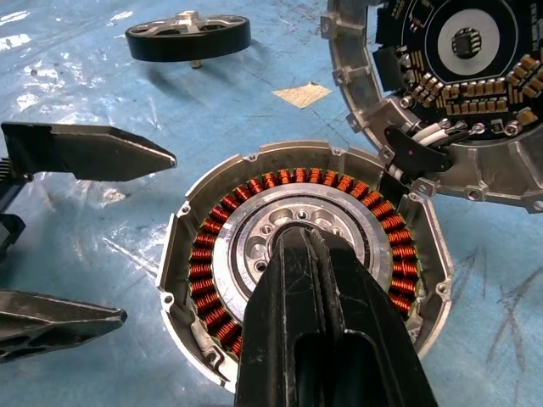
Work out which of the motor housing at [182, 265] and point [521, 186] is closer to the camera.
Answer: point [521, 186]
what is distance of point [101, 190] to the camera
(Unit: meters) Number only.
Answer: 0.178
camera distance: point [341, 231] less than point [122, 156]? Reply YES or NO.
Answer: YES
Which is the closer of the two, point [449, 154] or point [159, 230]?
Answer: point [449, 154]
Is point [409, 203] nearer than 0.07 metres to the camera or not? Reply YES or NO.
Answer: NO
